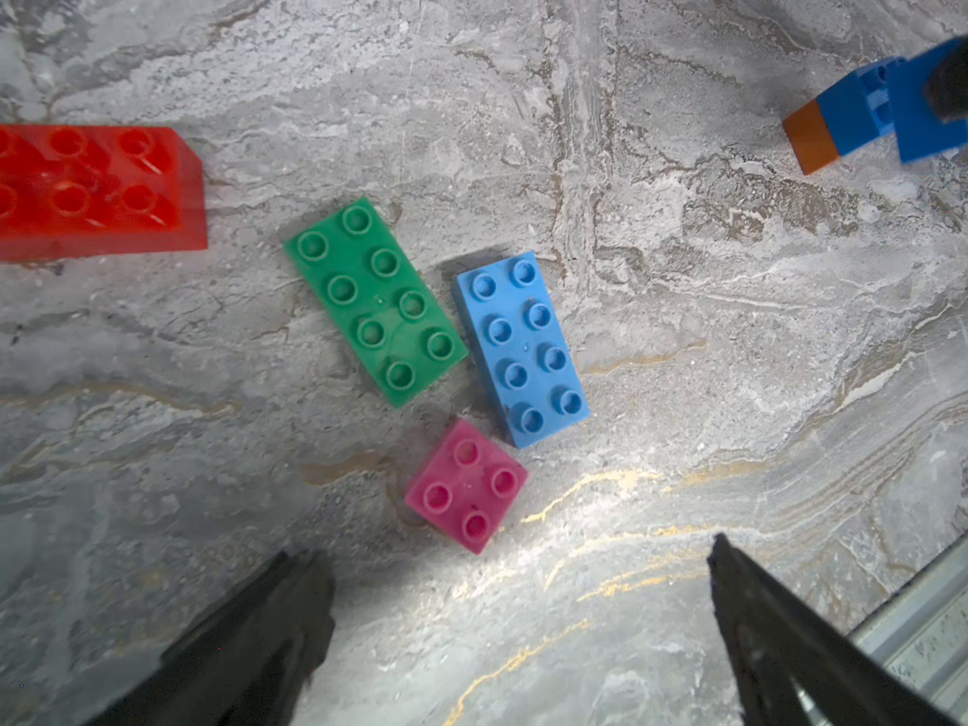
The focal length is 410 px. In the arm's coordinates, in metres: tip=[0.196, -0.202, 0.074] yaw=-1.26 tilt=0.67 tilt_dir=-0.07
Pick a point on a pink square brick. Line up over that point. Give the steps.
Pink square brick: at (466, 486)
Going straight down, the gripper lands at: (486, 524)
Gap right in the picture ~ -0.006 m
Gap up in the picture ~ 0.010 m
Picture right, in the arm's axes = (cos(yaw), sin(yaw)) = (cos(-1.26), sin(-1.26)) = (0.306, -0.952)
Picture up, in the arm's axes = (-sin(yaw), cos(yaw)) = (0.952, 0.306)
Move = gap right * picture right + gap up * picture up = -0.006 * (0.306, -0.952) + 0.010 * (0.952, 0.306) = (0.008, 0.009) m
New position = tip + move = (0.196, -0.202) + (0.008, 0.009) = (0.204, -0.193) m
Length of the move = sqrt(0.008**2 + 0.009**2) = 0.012 m
Already lined up (within 0.02 m)? 0.012 < 0.02, so yes
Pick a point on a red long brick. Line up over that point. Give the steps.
Red long brick: at (68, 188)
Going straight down, the gripper lands at: (486, 524)
Gap right in the picture ~ -0.122 m
Gap up in the picture ~ 0.094 m
Picture right, in the arm's axes = (cos(yaw), sin(yaw)) = (cos(-1.26), sin(-1.26)) = (0.306, -0.952)
Picture up, in the arm's axes = (-sin(yaw), cos(yaw)) = (0.952, 0.306)
Move = gap right * picture right + gap up * picture up = -0.122 * (0.306, -0.952) + 0.094 * (0.952, 0.306) = (0.052, 0.145) m
New position = tip + move = (0.196, -0.202) + (0.052, 0.145) = (0.248, -0.057) m
Length of the move = sqrt(0.052**2 + 0.145**2) = 0.154 m
Already lined up (within 0.02 m)? 0.154 >= 0.02, so no
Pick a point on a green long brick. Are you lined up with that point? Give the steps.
Green long brick: at (378, 302)
Going straight down, the gripper lands at: (486, 524)
Gap right in the picture ~ -0.038 m
Gap up in the picture ~ 0.069 m
Picture right, in the arm's axes = (cos(yaw), sin(yaw)) = (cos(-1.26), sin(-1.26)) = (0.306, -0.952)
Picture up, in the arm's axes = (-sin(yaw), cos(yaw)) = (0.952, 0.306)
Move = gap right * picture right + gap up * picture up = -0.038 * (0.306, -0.952) + 0.069 * (0.952, 0.306) = (0.054, 0.057) m
New position = tip + move = (0.196, -0.202) + (0.054, 0.057) = (0.250, -0.145) m
Length of the move = sqrt(0.054**2 + 0.057**2) = 0.079 m
Lined up (within 0.02 m)? 0.079 >= 0.02, so no
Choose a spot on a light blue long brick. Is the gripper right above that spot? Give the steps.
Light blue long brick: at (523, 348)
Going straight down, the gripper lands at: (486, 524)
Gap right in the picture ~ 0.014 m
Gap up in the picture ~ 0.056 m
Picture right, in the arm's axes = (cos(yaw), sin(yaw)) = (cos(-1.26), sin(-1.26)) = (0.306, -0.952)
Picture up, in the arm's axes = (-sin(yaw), cos(yaw)) = (0.952, 0.306)
Move = gap right * picture right + gap up * picture up = 0.014 * (0.306, -0.952) + 0.056 * (0.952, 0.306) = (0.058, 0.004) m
New position = tip + move = (0.196, -0.202) + (0.058, 0.004) = (0.254, -0.198) m
Length of the move = sqrt(0.058**2 + 0.004**2) = 0.058 m
Lined up (within 0.02 m)? 0.058 >= 0.02, so no
